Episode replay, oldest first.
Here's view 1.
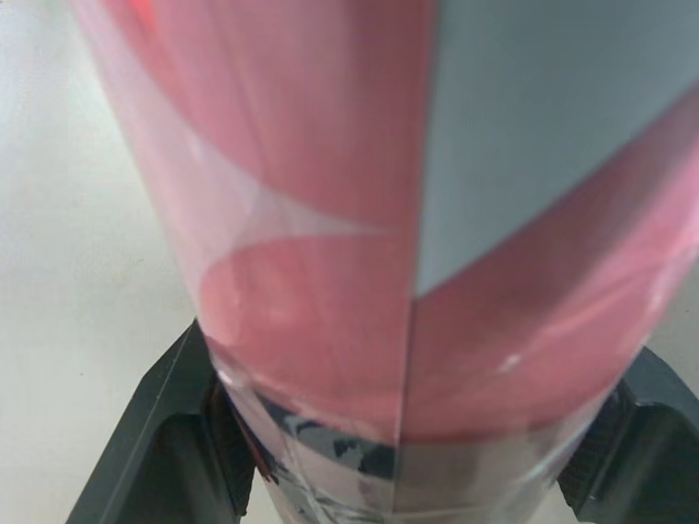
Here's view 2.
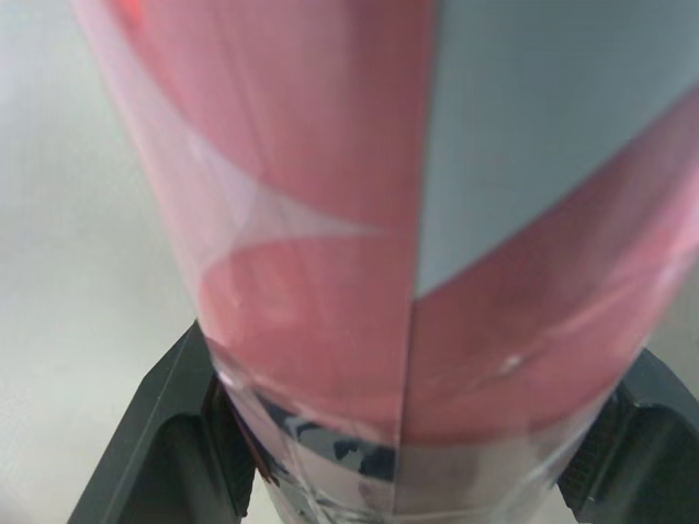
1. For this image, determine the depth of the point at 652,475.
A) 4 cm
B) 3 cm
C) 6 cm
C
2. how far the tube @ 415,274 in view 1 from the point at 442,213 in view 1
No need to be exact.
1 cm
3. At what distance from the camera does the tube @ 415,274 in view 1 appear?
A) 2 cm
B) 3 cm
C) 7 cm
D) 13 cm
C
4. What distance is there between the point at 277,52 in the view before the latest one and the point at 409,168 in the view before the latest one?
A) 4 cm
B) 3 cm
B
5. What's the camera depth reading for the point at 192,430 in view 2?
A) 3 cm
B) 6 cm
B
